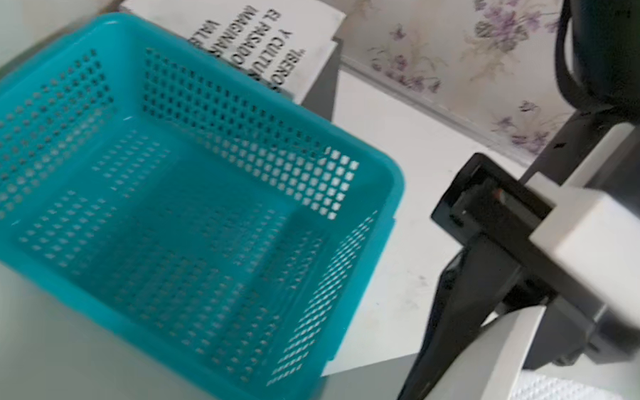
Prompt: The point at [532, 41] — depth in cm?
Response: 65.8 cm

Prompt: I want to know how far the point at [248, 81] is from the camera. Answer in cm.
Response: 48.2 cm

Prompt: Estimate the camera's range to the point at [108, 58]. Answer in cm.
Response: 49.6 cm

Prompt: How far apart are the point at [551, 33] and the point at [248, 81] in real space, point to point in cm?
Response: 41.7 cm

